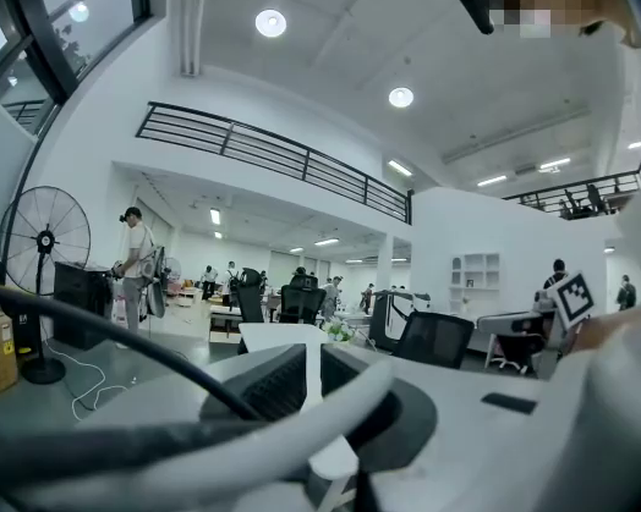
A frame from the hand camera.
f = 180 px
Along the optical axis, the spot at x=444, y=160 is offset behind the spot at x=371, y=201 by 1.15 meters.
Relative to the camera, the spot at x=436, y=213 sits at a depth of 3.81 meters.
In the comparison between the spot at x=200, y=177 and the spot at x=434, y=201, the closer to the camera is the spot at x=200, y=177.
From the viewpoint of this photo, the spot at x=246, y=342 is 0.89 meters away.
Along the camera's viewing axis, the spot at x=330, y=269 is 6.18 meters out.
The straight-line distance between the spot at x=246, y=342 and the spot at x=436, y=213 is 4.47 meters.
